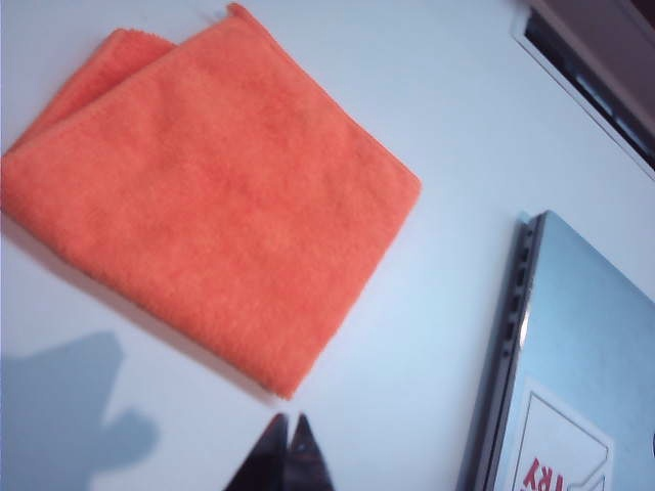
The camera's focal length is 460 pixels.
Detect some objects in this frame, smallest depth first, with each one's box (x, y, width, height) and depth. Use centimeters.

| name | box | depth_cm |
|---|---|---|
| orange cloth | [2, 4, 418, 394] | 22.0 |
| blue spiral notebook | [473, 212, 182, 279] | 29.6 |

